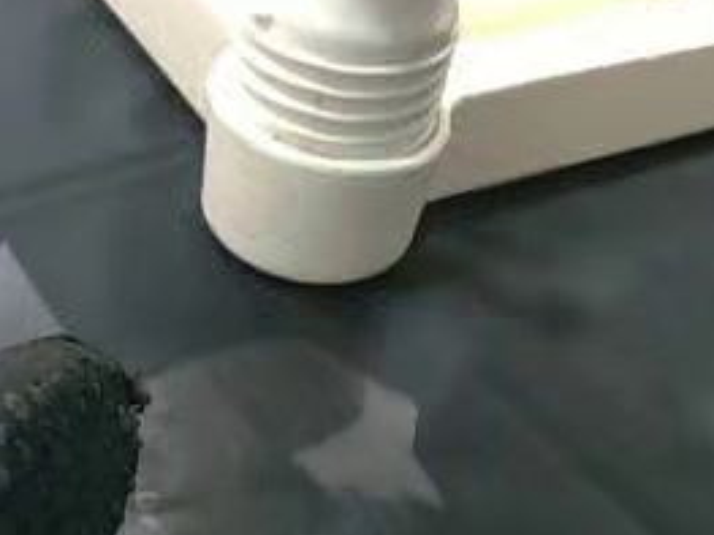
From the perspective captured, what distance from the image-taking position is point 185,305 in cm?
25.9

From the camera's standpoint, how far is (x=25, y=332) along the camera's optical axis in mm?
246

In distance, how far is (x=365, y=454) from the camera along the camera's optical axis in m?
0.23

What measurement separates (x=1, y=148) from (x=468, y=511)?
0.16m

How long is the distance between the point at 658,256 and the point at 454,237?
0.06 m

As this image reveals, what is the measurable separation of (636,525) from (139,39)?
198 mm

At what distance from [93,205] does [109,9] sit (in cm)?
9.8

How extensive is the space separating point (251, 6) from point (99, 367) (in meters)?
0.15

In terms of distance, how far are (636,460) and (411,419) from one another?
0.169 feet

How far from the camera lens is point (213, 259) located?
272 millimetres

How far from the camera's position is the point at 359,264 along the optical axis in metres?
0.27

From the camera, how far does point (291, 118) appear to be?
23.9cm

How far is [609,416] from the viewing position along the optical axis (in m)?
0.25

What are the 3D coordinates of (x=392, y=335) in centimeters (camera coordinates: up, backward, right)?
(-1.6, -26.2, 0.8)

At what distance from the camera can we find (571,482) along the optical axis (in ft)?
0.78

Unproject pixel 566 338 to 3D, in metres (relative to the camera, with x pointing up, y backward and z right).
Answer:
(-0.017, -0.272, 0.051)

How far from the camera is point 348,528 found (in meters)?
0.22

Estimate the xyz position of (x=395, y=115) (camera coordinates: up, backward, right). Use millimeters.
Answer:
(32, -237, 8)
